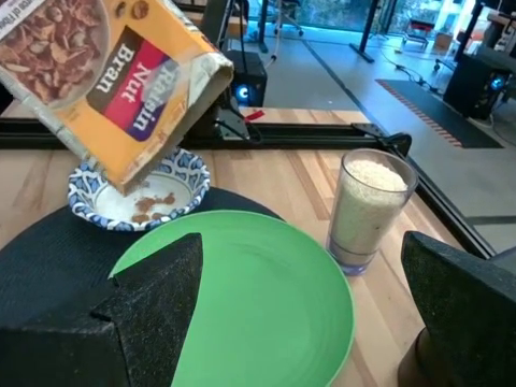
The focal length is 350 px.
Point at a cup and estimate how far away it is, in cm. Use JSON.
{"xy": [373, 192], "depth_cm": 36.3}
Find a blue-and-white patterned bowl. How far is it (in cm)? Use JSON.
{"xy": [177, 181], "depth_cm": 52.9}
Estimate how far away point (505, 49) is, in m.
3.380
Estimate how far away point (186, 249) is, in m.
0.092
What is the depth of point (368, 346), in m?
0.373
